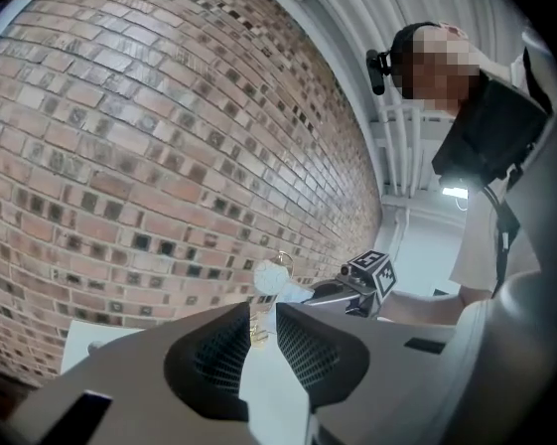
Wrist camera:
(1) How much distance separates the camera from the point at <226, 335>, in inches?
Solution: 2.7 in
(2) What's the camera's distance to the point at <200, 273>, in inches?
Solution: 18.4 in
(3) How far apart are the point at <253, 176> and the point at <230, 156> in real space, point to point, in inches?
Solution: 4.5 in
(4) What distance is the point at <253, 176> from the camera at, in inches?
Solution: 21.3 in
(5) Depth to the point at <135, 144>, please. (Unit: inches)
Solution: 10.2 in
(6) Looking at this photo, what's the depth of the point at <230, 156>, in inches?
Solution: 18.1 in
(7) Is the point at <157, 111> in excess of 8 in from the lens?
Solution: yes
